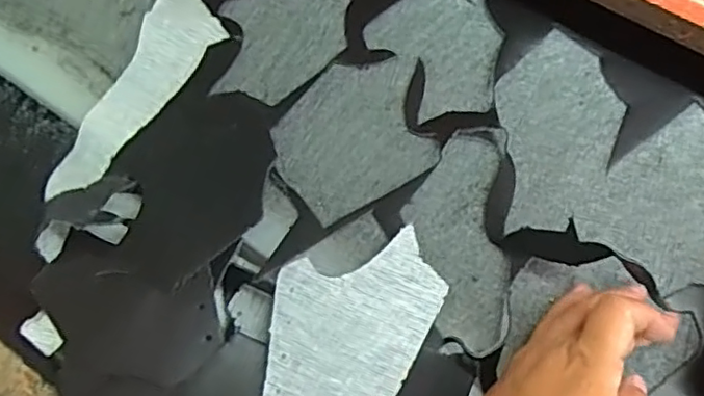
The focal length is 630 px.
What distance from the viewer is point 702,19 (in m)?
0.395

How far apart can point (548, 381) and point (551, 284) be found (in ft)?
0.312

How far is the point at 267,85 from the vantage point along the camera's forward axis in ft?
1.564

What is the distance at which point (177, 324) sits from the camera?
41.9cm

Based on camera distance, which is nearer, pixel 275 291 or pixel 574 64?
pixel 275 291

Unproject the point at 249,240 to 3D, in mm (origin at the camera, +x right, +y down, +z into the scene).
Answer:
(-66, 27, 430)

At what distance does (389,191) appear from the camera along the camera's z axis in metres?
0.438

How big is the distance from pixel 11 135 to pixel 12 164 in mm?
24

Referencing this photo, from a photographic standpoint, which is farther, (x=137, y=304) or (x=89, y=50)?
(x=89, y=50)

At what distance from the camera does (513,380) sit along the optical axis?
0.342 m

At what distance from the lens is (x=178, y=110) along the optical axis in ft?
1.557

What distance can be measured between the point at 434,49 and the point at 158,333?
11.03 inches

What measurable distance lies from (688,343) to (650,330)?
6.9 cm

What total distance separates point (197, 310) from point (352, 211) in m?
0.118

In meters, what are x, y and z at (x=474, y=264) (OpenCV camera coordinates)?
(0.082, 0.043, 0.411)

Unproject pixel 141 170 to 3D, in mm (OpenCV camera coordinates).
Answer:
(-146, -20, 460)

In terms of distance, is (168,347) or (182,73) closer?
(168,347)

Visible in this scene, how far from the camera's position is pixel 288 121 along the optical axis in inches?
18.21

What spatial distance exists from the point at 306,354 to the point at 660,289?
0.749ft

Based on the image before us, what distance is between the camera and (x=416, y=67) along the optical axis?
1.562 ft

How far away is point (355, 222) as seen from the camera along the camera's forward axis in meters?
0.429
